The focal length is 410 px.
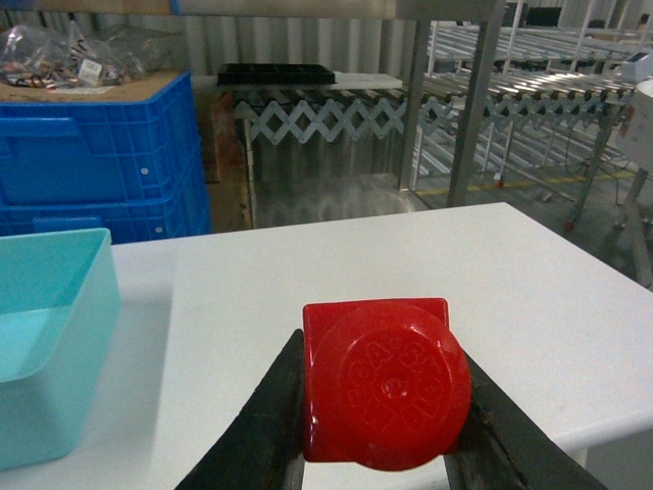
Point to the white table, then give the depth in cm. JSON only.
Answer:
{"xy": [408, 266], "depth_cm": 62.7}

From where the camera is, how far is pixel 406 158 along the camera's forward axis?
4.996 feet

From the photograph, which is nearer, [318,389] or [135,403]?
[318,389]

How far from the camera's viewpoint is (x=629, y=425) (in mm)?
398

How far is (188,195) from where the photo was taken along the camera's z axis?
2.744 feet

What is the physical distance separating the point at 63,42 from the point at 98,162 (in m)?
0.318

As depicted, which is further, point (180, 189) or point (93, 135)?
point (180, 189)

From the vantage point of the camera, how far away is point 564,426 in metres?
0.389

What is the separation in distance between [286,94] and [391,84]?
0.517 metres

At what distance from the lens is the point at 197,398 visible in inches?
15.76

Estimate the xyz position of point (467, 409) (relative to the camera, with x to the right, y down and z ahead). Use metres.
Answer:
(0.024, 0.027, 0.073)

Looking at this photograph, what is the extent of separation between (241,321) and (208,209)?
25.22 inches

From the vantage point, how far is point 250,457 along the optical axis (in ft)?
0.207

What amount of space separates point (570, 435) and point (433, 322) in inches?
15.81

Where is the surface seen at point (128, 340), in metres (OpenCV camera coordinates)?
(-0.229, 0.096, 0.465)

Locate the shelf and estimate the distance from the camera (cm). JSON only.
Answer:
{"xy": [530, 103], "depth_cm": 188.4}

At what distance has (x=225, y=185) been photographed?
1137 mm

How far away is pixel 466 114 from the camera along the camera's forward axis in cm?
110.0

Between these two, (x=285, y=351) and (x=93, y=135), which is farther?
(x=93, y=135)
